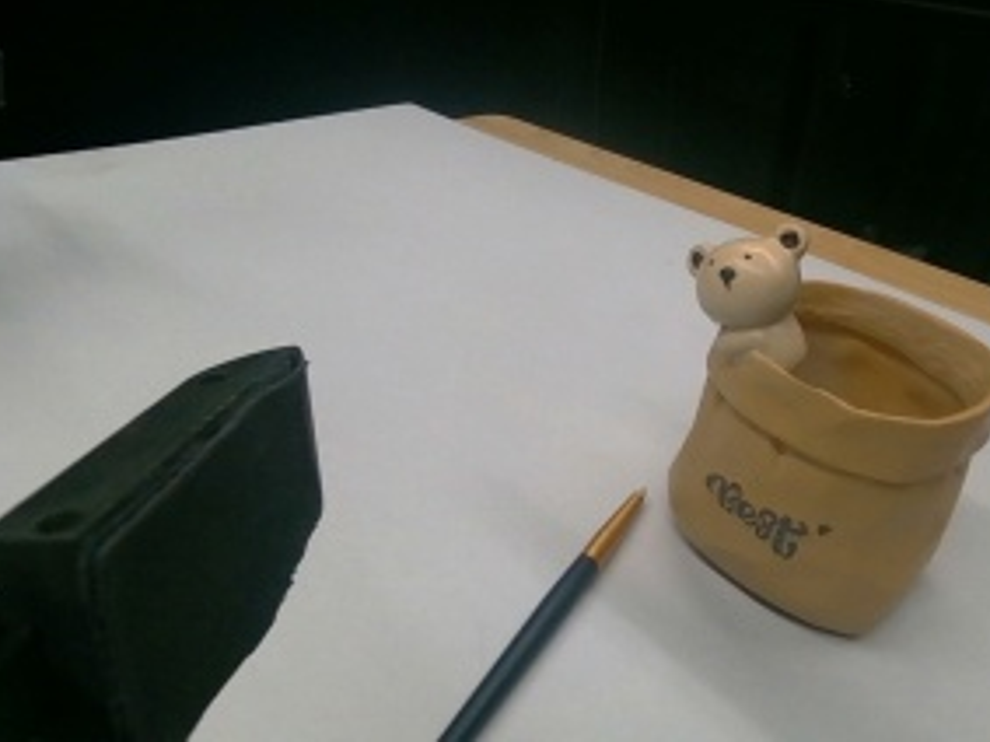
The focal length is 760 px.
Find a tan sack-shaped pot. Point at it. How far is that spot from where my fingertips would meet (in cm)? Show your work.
Where the fingertips would meet: at (667, 366), depth ≈ 11.2 cm
Tan sack-shaped pot: at (834, 463), depth ≈ 19.1 cm
Forward = object depth − fingertip depth = 19.1 − 11.2 = 7.9 cm
Right of the fingertips ≈ 4.8 cm
Down from the fingertips ≈ 2.9 cm
Total distance = √(forward² + right² + down²) = √(7.9² + 4.8² + 2.9²) = 9.7 cm
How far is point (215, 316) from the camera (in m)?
0.346
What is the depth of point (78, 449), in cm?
26.2
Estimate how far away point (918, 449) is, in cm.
18.3
